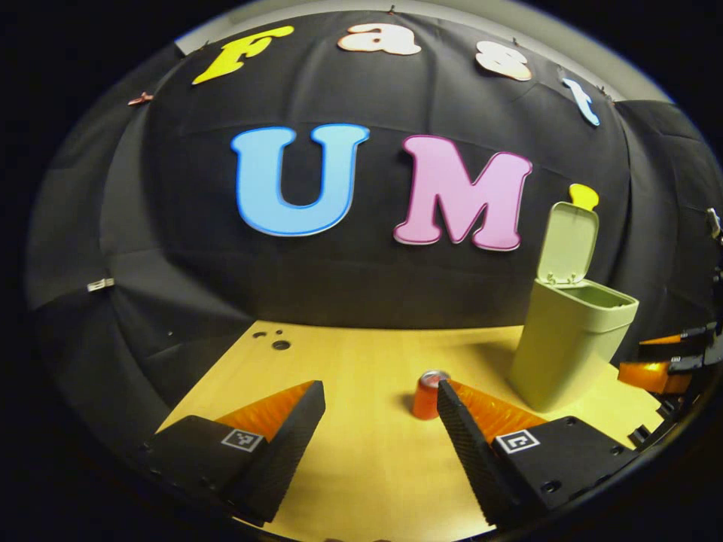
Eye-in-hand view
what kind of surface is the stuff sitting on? It's a light, yellowish wood-look tabletop.
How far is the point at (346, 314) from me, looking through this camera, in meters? 0.693 m
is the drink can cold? Can't tell from a photo.
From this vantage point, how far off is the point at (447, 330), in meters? 0.720 m
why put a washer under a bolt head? It spreads the clamping load and protects the surface underneath.
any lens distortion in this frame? Yes, it's a strong fisheye view with dark, rounded corners.
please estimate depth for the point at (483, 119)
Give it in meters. 0.449 m
